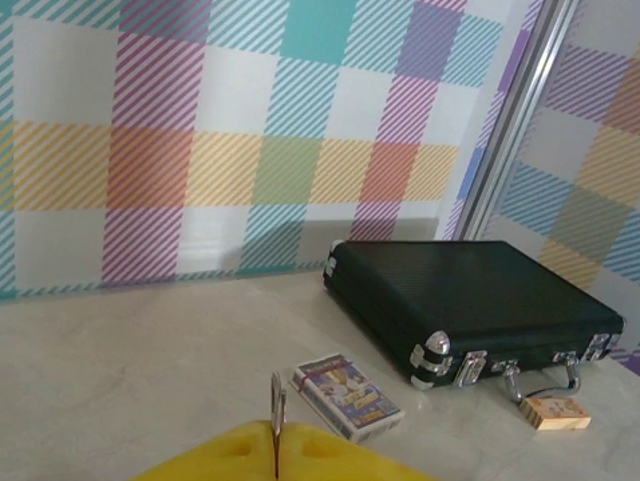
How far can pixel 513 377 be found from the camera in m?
0.538

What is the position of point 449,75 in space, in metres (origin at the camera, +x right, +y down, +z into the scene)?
(0.175, -0.225, 0.742)

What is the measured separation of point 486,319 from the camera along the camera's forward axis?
54.1 cm

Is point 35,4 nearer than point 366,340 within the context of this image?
Yes

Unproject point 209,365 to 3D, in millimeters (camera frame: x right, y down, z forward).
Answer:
(-101, 114, 471)

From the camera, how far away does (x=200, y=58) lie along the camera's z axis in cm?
52.2

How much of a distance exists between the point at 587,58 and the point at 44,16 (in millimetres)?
696

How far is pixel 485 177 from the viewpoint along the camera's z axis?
0.873 m

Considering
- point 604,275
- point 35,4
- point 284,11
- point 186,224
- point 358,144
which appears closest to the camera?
point 35,4

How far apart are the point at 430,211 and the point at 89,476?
25.51 inches

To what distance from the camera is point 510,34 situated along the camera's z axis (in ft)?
2.543

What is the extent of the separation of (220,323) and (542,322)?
13.35 inches

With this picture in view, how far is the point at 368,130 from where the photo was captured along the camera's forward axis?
699mm

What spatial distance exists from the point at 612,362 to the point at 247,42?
57.6 cm

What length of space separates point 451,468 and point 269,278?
0.307 m

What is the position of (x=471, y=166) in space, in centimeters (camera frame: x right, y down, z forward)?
(24.0, -11.7, 86.5)

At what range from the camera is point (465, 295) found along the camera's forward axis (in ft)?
1.907

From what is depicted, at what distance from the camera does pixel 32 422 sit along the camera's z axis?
36.0 cm

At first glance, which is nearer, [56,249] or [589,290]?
[56,249]

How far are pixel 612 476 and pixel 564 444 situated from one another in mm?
43

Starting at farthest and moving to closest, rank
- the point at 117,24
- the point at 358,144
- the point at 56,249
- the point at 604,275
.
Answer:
the point at 604,275 → the point at 358,144 → the point at 56,249 → the point at 117,24

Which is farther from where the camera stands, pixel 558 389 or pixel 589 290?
pixel 589 290

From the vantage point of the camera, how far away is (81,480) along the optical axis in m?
0.330
